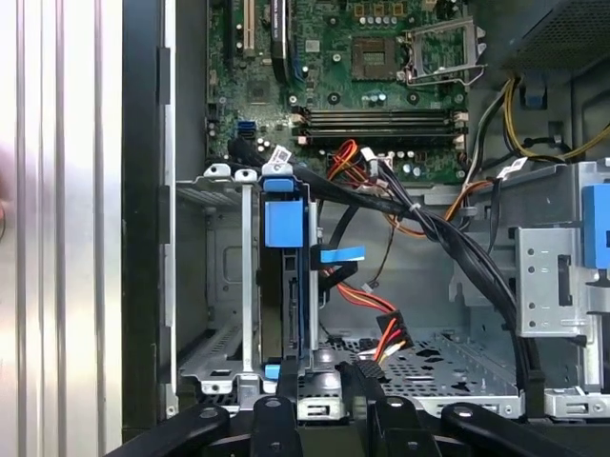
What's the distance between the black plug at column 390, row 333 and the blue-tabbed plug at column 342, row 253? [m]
approx. 0.061m
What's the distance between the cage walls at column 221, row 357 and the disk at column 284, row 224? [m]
approx. 0.104m
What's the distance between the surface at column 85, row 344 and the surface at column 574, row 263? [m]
approx. 0.415m
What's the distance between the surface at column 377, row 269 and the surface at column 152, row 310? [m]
approx. 0.230m
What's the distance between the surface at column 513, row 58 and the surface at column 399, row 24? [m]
approx. 0.111m
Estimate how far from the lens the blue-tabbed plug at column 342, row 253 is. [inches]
approx. 8.1in
